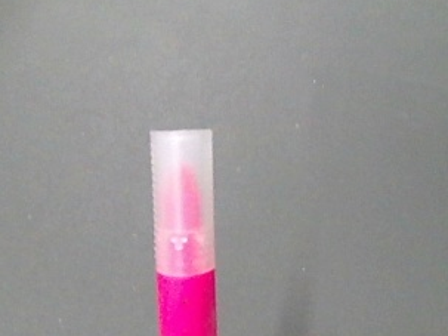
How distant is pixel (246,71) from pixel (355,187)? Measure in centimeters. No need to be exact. 13 cm
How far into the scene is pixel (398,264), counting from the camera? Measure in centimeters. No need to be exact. 34 cm
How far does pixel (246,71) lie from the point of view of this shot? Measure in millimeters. 449 mm
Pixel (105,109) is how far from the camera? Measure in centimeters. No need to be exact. 41 cm
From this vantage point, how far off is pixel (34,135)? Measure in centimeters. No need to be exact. 39 cm
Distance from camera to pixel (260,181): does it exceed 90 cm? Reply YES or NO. NO
